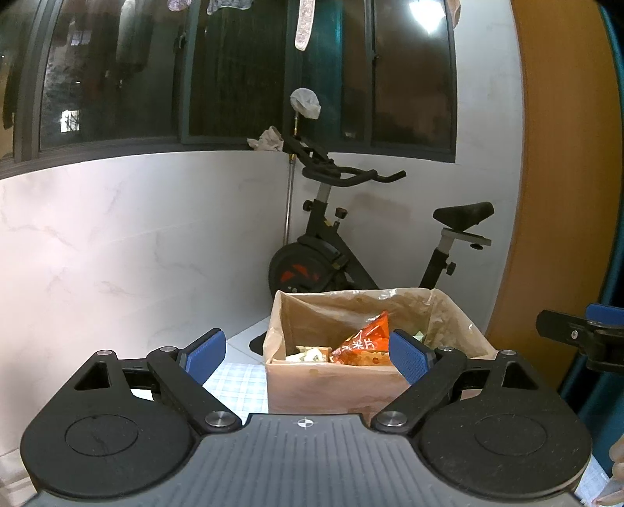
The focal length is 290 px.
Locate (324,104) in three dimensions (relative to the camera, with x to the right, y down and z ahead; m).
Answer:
(0.108, -0.980, 1.612)

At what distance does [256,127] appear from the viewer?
1499 millimetres

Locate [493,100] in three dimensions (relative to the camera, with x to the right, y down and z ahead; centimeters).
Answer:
(80.8, -70.5, 92.8)

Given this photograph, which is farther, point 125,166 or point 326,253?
point 326,253

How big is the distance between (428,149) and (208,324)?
1.37 m

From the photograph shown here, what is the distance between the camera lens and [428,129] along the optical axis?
3.984 ft

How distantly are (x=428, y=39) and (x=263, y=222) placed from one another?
1336mm

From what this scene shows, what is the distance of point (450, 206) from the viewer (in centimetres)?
118.9

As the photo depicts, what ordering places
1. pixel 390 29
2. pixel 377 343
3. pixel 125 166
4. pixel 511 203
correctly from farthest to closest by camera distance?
pixel 390 29
pixel 511 203
pixel 125 166
pixel 377 343

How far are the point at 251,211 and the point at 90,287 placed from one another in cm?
87.1

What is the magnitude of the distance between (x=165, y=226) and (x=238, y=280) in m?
0.51

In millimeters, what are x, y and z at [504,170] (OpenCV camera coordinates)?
(837, -395, 988)

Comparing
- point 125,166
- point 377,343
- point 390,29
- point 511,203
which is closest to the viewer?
point 377,343

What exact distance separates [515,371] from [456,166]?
1296mm

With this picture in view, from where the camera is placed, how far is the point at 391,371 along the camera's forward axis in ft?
0.95

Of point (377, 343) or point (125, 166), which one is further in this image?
point (125, 166)

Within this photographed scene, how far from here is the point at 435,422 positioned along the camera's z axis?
0.06 metres

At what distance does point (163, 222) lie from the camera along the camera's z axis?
1069 millimetres

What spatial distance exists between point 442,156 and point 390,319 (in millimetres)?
1031

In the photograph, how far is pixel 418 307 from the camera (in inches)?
19.08

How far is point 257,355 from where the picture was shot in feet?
4.74

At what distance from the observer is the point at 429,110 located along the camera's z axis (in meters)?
1.18

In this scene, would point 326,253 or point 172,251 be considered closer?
point 172,251
